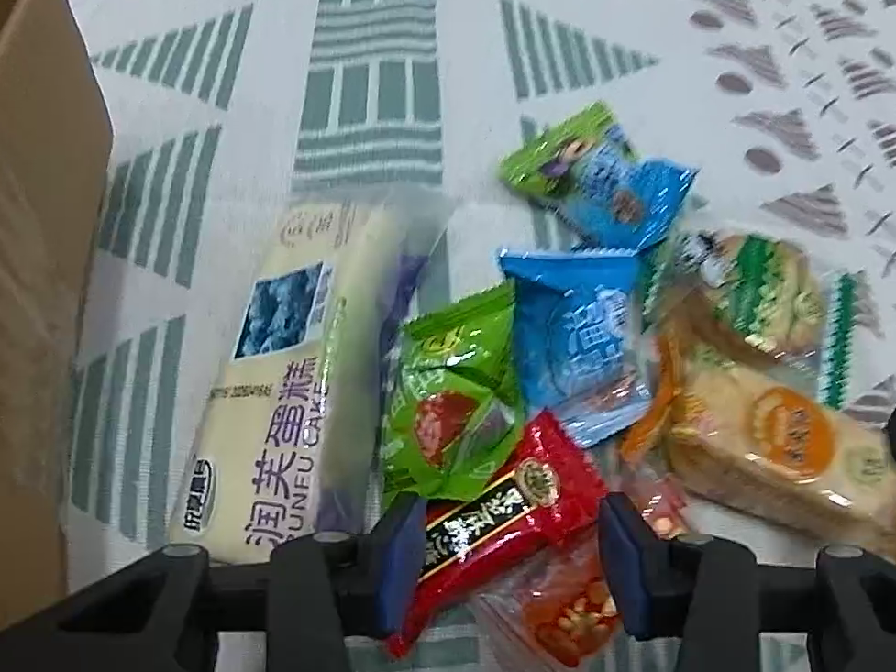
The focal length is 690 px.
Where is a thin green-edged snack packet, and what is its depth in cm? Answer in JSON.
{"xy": [452, 426], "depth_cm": 16.2}
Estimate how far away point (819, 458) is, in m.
0.18
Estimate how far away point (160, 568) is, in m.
0.08
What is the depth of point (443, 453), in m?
0.16
